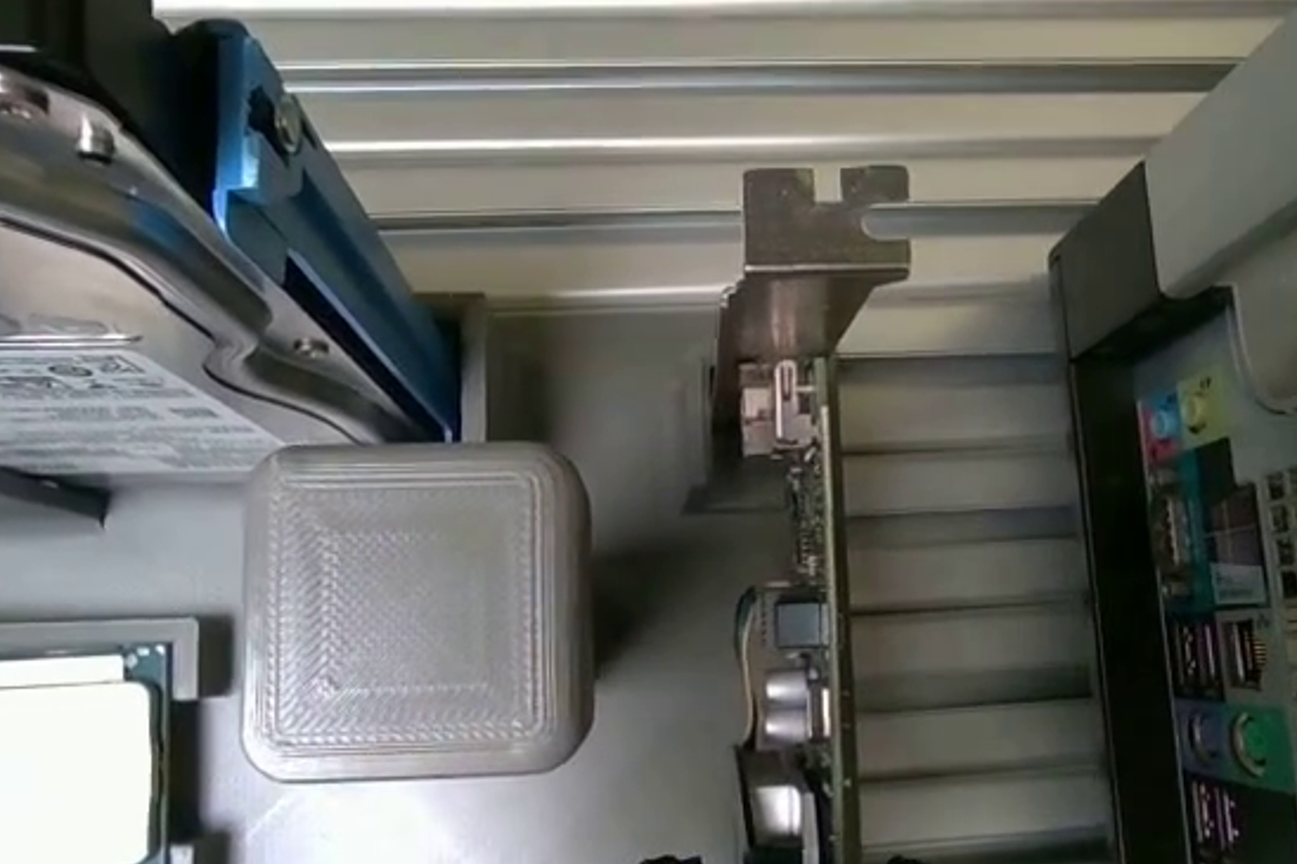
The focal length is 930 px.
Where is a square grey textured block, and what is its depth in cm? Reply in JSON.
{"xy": [420, 614], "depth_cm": 7.6}
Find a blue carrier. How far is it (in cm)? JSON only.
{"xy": [318, 218], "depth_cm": 11.2}
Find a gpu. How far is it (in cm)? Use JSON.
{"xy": [815, 649], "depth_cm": 14.3}
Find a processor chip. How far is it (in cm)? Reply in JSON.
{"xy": [55, 777], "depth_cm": 18.9}
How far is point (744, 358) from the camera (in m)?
0.143
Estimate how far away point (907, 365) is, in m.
0.234
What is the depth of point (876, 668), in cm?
22.6
